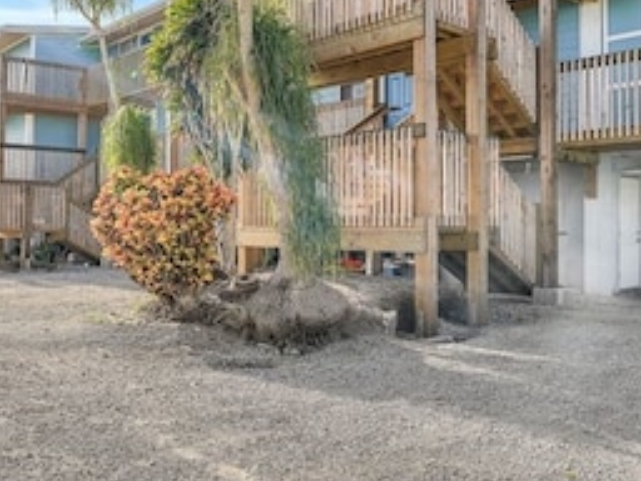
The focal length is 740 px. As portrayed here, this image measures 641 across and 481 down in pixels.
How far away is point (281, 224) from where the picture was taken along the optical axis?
28.1 ft

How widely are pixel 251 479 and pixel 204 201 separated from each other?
5.75 meters

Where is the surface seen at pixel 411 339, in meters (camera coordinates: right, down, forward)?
(1.04, 1.10, 8.35)

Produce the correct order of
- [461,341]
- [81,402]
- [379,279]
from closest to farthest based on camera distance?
1. [81,402]
2. [461,341]
3. [379,279]

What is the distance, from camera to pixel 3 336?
875cm

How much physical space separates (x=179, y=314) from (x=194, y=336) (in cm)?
109

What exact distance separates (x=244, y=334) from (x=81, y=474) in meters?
4.17

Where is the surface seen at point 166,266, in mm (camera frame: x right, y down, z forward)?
(-1911, 316, 9420)

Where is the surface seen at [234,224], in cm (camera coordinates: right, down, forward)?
(-121, -25, 1064)

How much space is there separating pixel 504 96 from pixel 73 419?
7.68 m

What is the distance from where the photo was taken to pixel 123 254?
9.86m

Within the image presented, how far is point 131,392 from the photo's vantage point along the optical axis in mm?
6138

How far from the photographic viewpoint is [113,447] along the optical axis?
4.69 metres

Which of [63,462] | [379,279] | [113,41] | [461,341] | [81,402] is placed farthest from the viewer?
[113,41]

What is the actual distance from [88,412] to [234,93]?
4341mm

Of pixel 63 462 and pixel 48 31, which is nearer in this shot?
pixel 63 462

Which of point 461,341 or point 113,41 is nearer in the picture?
point 461,341

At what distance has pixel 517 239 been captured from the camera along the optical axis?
37.5ft

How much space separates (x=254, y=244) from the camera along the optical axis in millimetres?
9891

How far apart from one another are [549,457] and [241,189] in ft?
21.4

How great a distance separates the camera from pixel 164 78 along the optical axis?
9.30m

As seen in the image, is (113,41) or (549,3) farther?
(113,41)

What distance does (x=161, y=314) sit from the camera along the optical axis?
9.68m
